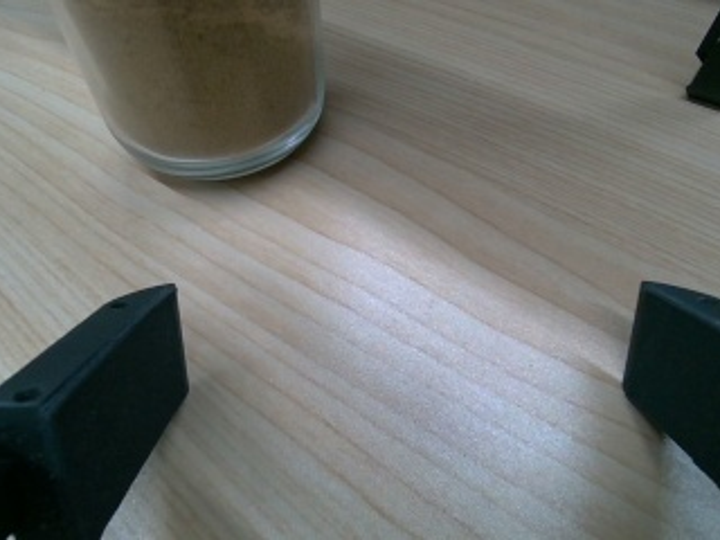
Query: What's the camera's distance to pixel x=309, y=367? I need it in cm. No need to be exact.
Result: Approximately 11 cm.
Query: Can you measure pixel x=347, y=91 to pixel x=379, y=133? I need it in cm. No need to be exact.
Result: Around 3 cm.
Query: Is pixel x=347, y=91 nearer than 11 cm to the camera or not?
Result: No.
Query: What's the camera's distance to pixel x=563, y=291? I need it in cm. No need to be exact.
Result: It's about 13 cm away.
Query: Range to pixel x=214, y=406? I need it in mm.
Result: 106 mm.
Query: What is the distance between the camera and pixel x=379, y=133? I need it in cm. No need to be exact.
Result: Close to 16 cm.
